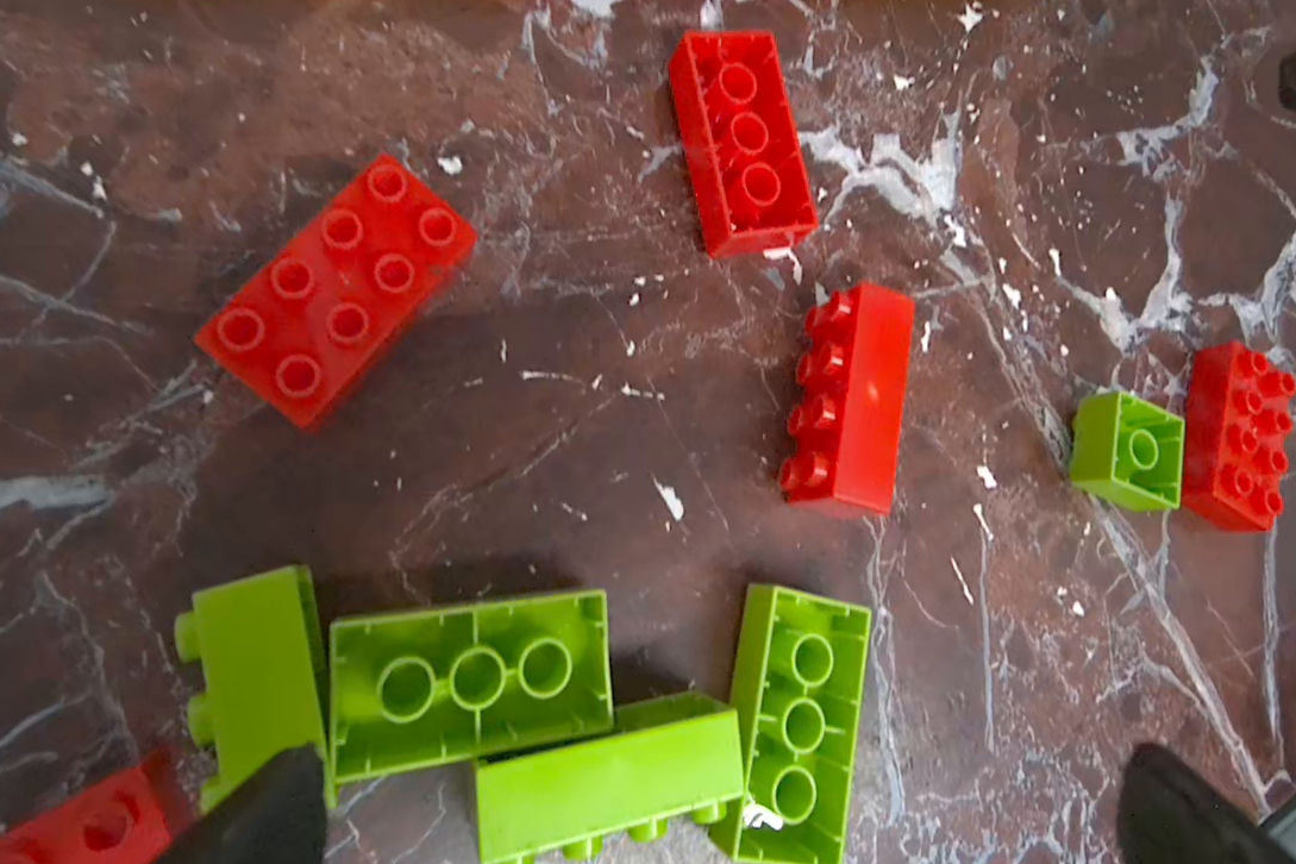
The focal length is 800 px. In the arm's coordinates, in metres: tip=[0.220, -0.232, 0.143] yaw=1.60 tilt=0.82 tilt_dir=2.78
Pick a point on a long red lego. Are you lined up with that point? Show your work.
Long red lego: at (324, 310)
Going straight down, the gripper lands at: (535, 689)
Error right in the picture ≈ -0.057 m
Error up in the picture ≈ 0.085 m
Picture right, in the arm's axes = (cos(yaw), sin(yaw)) = (cos(1.60), sin(1.60)) = (-0.029, 1.000)
Picture up, in the arm's axes = (-sin(yaw), cos(yaw)) = (-1.000, -0.029)
Move = error right × picture right + error up × picture up = -0.057 × (-0.029, 1.000) + 0.085 × (-1.000, -0.029) = (-0.083, -0.059) m
New position = tip + move = (0.220, -0.232) + (-0.083, -0.059) = (0.137, -0.291) m
Length of the move = √((-0.083)² + (-0.059)²) = 0.102 m
Lined up (within 0.02 m)? 0.102 ≥ 0.02, so no
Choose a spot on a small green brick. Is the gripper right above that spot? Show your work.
Small green brick: at (1125, 469)
Going straight down, the gripper lands at: (535, 689)
Error right in the picture ≈ 0.205 m
Error up in the picture ≈ 0.058 m
Picture right, in the arm's axes = (cos(yaw), sin(yaw)) = (cos(1.60), sin(1.60)) = (-0.029, 1.000)
Picture up, in the arm's axes = (-sin(yaw), cos(yaw)) = (-1.000, -0.029)
Move = error right × picture right + error up × picture up = 0.205 × (-0.029, 1.000) + 0.058 × (-1.000, -0.029) = (-0.064, 0.203) m
New position = tip + move = (0.220, -0.232) + (-0.064, 0.203) = (0.156, -0.029) m
Length of the move = √((-0.064)² + 0.203²) = 0.213 m
Lined up (within 0.02 m)? 0.213 ≥ 0.02, so no
